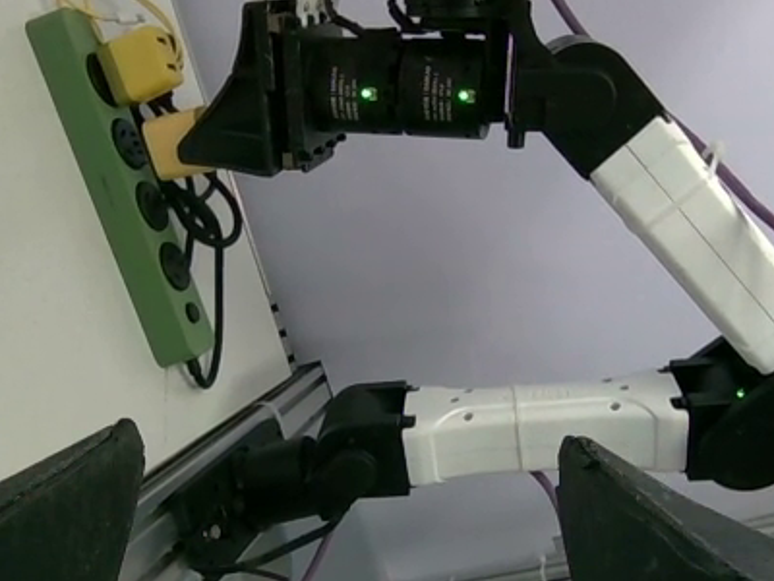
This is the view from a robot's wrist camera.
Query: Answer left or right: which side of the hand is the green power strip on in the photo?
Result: left
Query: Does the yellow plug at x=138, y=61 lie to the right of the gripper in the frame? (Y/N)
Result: N
